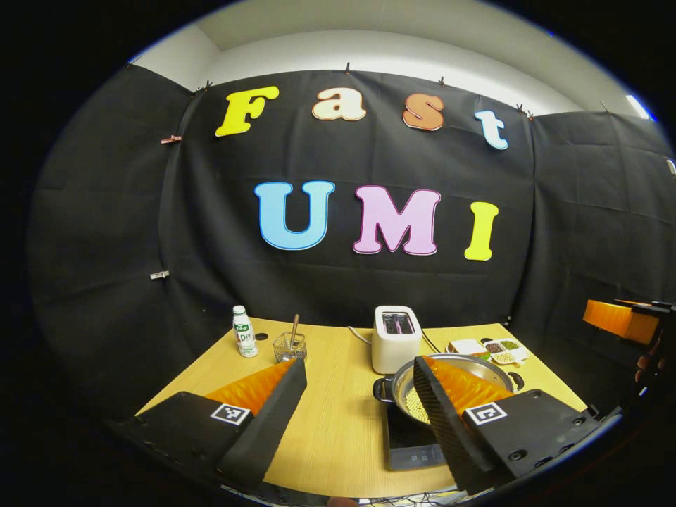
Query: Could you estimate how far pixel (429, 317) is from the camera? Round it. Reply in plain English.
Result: I'd estimate 39 inches.
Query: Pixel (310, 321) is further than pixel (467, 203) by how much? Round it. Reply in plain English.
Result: Approximately 6 inches.
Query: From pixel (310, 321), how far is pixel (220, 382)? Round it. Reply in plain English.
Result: My estimate is 23 inches.
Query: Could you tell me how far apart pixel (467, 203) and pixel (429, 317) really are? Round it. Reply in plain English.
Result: 25 inches
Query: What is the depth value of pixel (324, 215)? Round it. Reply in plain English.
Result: I'd say 36 inches.
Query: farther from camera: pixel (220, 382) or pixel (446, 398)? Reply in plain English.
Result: Looks like pixel (220, 382).
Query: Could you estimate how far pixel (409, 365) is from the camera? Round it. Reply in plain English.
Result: Roughly 17 inches.
